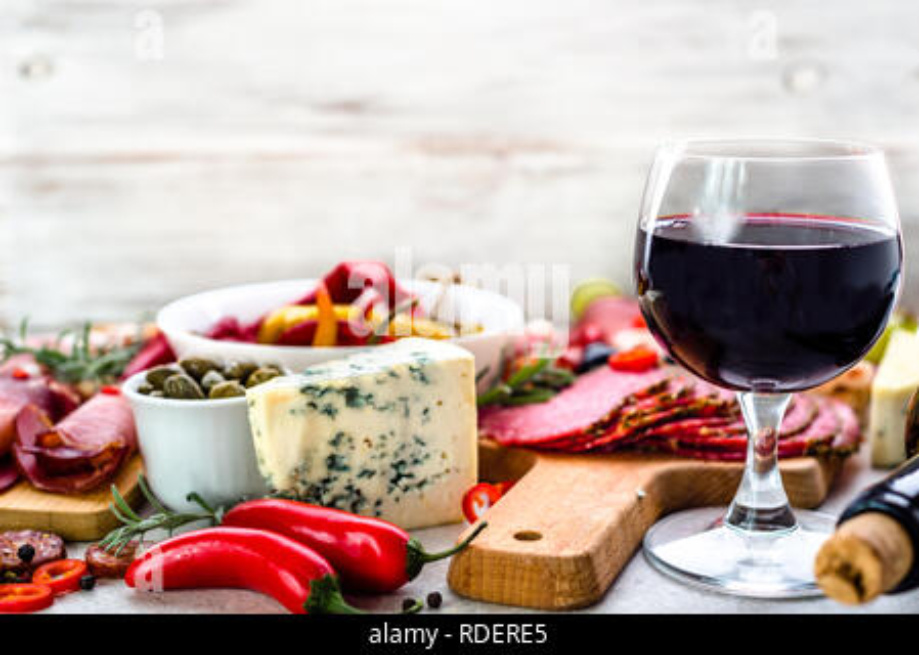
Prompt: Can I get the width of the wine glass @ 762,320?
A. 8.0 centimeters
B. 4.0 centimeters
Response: A

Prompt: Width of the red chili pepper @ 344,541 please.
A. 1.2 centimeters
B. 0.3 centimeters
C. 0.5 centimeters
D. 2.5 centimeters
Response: D

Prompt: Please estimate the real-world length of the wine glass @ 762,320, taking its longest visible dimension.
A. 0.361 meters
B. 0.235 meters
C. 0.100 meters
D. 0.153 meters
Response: D

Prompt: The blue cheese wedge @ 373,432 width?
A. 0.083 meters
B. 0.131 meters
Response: A

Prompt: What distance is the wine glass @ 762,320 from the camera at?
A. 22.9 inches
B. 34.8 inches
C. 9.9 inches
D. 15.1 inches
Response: A

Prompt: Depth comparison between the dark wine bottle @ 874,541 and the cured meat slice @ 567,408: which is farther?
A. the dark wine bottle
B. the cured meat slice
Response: B

